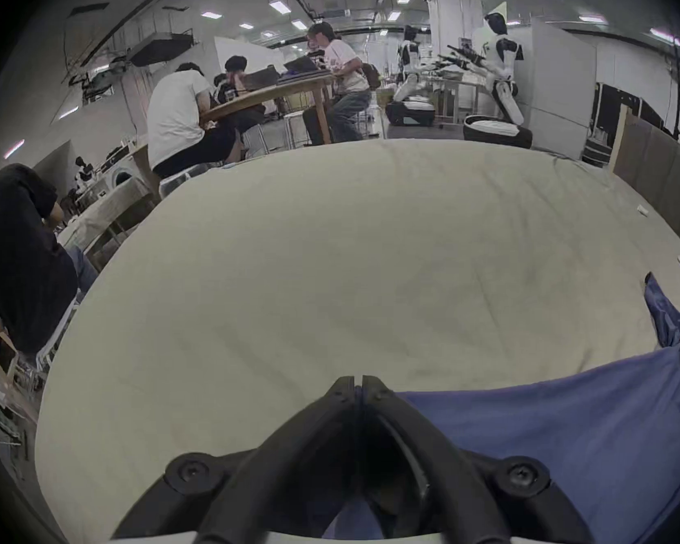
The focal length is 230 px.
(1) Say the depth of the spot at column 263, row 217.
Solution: Around 16.1 in.
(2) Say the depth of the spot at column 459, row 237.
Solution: Around 11.4 in.
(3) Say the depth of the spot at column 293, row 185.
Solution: Around 19.3 in.
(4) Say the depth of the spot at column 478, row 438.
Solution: Around 4.3 in.
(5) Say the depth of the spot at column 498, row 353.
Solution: Around 6.7 in.
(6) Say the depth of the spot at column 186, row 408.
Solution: Around 6.9 in.
